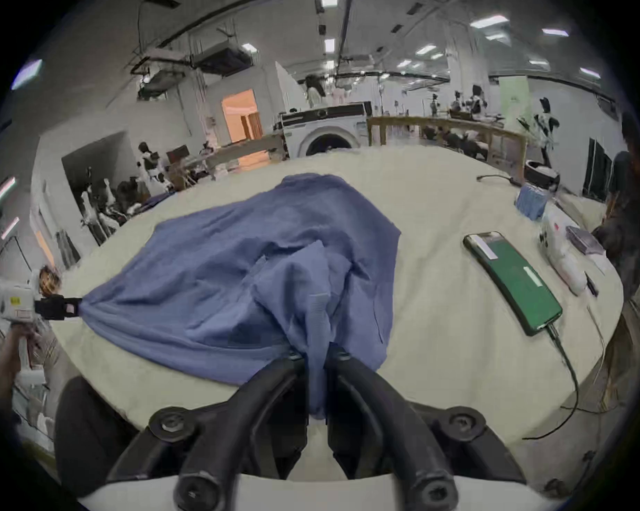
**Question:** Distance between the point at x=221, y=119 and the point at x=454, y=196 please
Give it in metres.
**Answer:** 7.093 metres

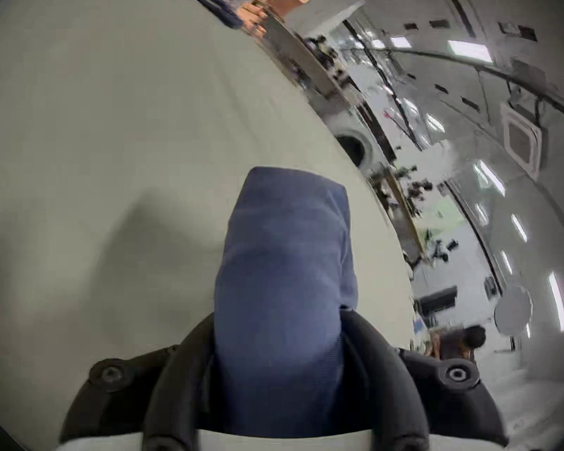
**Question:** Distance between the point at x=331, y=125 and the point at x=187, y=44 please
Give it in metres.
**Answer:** 1.248 metres

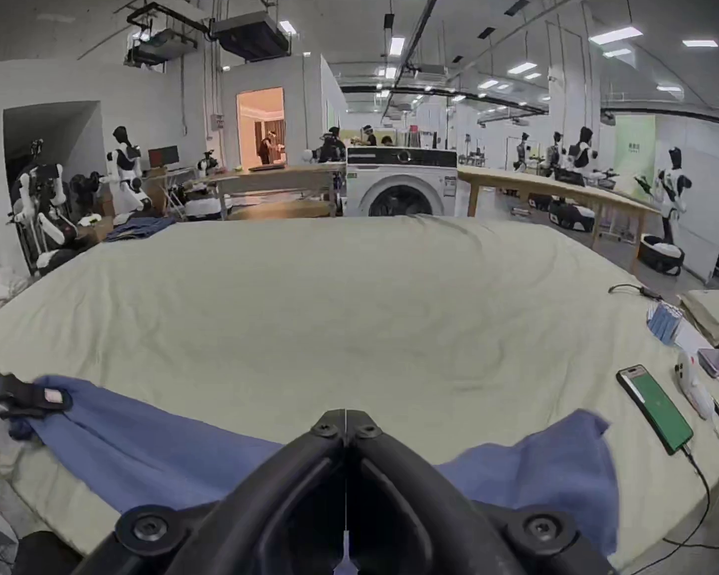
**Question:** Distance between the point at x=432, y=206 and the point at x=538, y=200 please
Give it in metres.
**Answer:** 4.270 metres

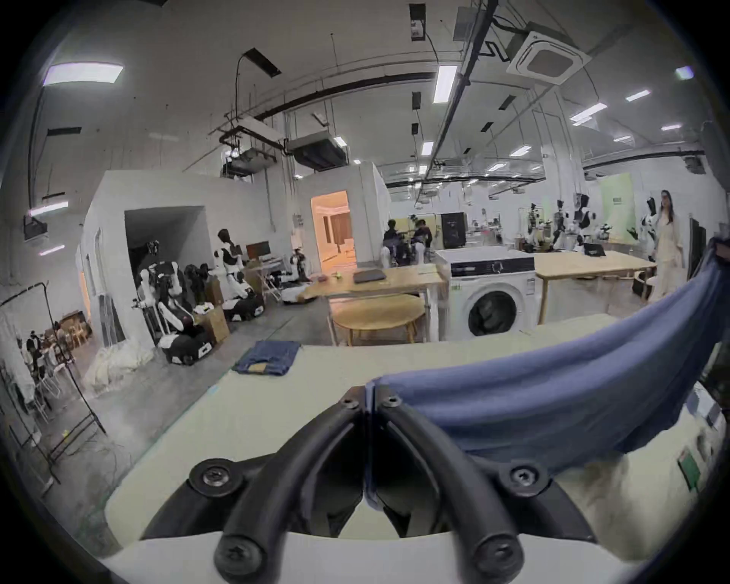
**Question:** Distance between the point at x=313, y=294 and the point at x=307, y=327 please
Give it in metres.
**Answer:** 1.447 metres

